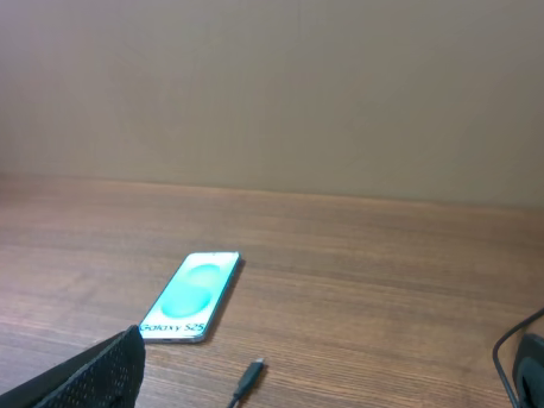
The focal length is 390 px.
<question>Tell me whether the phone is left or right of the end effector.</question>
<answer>left</answer>
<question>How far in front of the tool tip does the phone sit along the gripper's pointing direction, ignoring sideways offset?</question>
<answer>roughly 22.4 cm</answer>
